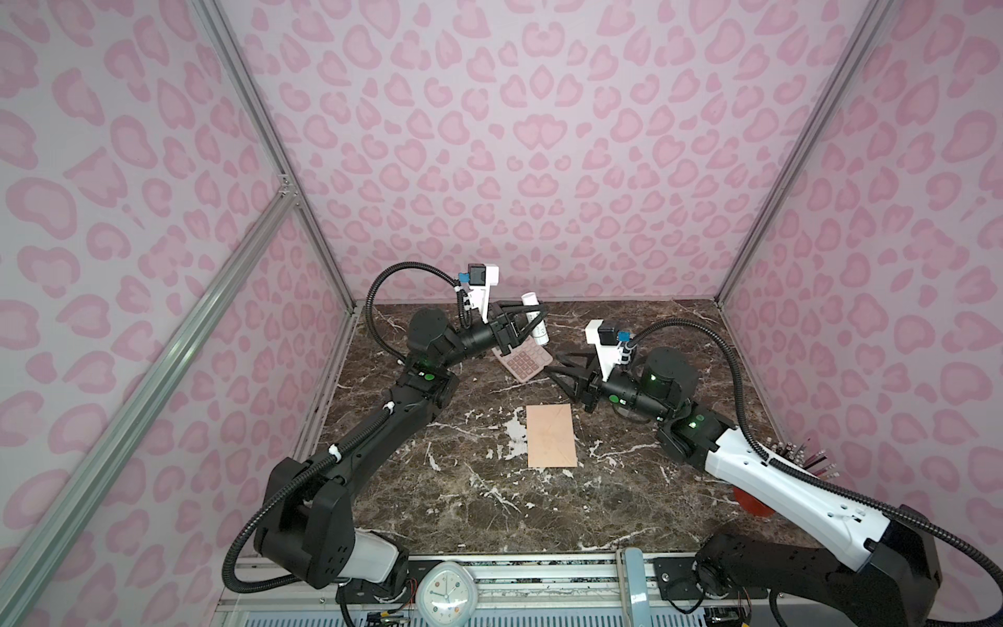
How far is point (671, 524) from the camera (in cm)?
81.4
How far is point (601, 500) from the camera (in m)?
0.85
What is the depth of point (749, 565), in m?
0.59
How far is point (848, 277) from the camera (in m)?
0.82
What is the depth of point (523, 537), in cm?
80.2
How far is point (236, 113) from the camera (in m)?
0.79
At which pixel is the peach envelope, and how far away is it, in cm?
(551, 442), 92.9 cm
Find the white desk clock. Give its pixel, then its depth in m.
(447, 596), 0.705 m
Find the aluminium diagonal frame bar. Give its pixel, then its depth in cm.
(116, 446), 51.3 cm
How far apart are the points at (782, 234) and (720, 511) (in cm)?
70.3
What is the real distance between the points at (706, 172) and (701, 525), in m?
0.81
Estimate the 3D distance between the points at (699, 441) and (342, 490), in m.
0.45
